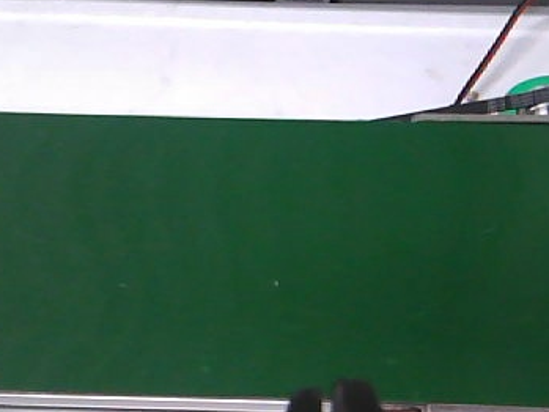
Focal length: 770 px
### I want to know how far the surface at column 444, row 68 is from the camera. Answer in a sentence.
The camera is separated from the surface at column 444, row 68 by 0.498 m.

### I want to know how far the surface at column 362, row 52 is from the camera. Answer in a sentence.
The camera is separated from the surface at column 362, row 52 by 0.511 m.

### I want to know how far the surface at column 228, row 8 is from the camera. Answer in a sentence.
The camera is separated from the surface at column 228, row 8 by 0.545 m.

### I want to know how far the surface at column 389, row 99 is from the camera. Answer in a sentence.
The camera is separated from the surface at column 389, row 99 by 0.482 m.

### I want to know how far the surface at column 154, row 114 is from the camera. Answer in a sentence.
The camera is separated from the surface at column 154, row 114 by 0.483 m.

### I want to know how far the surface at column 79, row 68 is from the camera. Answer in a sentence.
The camera is separated from the surface at column 79, row 68 by 0.511 m.

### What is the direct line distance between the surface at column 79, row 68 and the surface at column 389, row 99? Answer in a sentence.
The distance from the surface at column 79, row 68 to the surface at column 389, row 99 is 0.199 m.

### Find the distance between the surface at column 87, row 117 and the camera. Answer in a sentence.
As far as I can tell, the surface at column 87, row 117 is 0.387 m from the camera.

